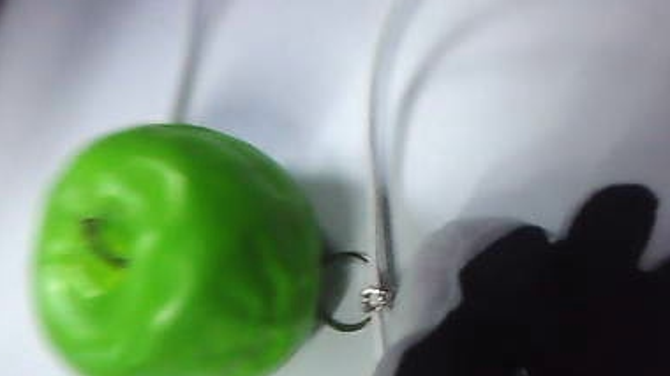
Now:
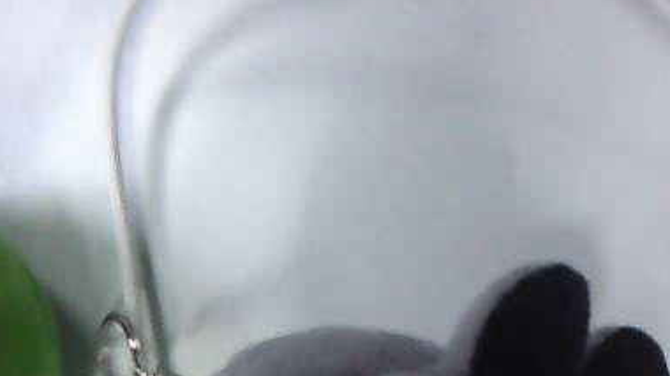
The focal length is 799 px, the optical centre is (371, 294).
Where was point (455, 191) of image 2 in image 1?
[635, 144]
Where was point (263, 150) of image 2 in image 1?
[482, 119]
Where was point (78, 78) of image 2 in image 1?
[354, 73]
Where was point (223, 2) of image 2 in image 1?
[461, 10]
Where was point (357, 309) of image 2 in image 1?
hidden
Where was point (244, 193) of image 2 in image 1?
[465, 152]
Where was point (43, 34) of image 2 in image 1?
[334, 44]
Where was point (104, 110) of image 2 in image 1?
[370, 95]
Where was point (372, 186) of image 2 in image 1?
[566, 143]
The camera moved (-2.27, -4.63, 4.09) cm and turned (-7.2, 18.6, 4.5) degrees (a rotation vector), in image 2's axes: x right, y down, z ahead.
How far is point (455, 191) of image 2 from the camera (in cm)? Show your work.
In image 1: (635, 144)
Lens distortion: small
With the camera's turn undone = (635, 144) rotated by (7.2, -18.6, -4.5) degrees = (354, 36)
Parallax in y = 36 − 191 = -155 px
Pixels from centre = 36 − 294 = -258 px
Depth = (focal length × move down − pixels from centre × move ahead) / parallax = (799 × (-4.63) − (-258) × 4.09) / (-155) = (-3699.37 − (-1055.22)) / (-155) = -2644.15 / (-155) = 17.1 cm
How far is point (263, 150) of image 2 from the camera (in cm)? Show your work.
In image 1: (482, 119)
Lens distortion: small
With the camera's turn undone = (482, 119) rotated by (7.2, -18.6, -4.5) degrees = (200, 9)
Parallax in y = 9 − 150 = -141 px
Pixels from centre = 9 − 294 = -285 px
Depth = (focal length × move down − pixels from centre × move ahead) / parallax = (799 × (-4.63) − (-285) × 4.09) / (-141) = (-3699.37 − (-1165.65)) / (-141) = -2533.72 / (-141) = 18.0 cm
